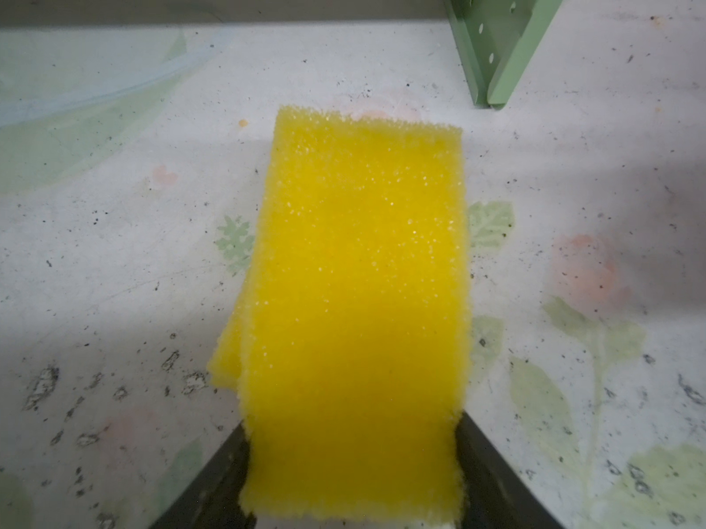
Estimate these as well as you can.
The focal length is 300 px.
Q: Is point (x=197, y=66) less than 20 inches from the camera? (Y/N)
A: Y.
Q: How far away from the viewer does the yellow sponge located at (x=357, y=274) sit in inches? No need to be exact. Write numbers in words.
A: Four inches.
Q: depth of point (x=598, y=468)
(in inches) No need to be exact. Write numbers in words.
A: Five inches.
Q: What depth does the camera see point (x=260, y=158) at in inches? No need to be exact. Write numbers in words.
A: Seven inches.
Q: need distance the yellow sponge located at (x=357, y=274) to point (x=141, y=217)
(in inches) No need to be exact. Write numbers in words.
A: Six inches.
Q: So which is further, point (x=141, y=217) or point (x=260, y=425)?
A: Point (x=141, y=217).
Q: Depth check: is point (x=392, y=138) in front of point (x=253, y=409) from the camera's point of view? (Y/N)
A: N.
